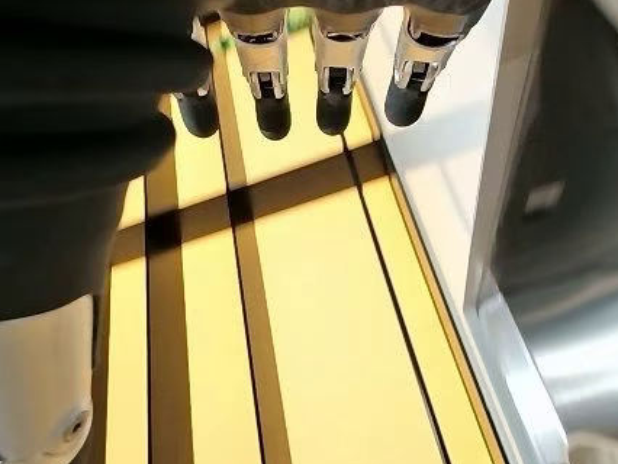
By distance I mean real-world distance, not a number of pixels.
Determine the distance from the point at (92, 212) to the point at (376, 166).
883 millimeters
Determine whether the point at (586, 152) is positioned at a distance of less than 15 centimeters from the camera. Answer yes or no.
no
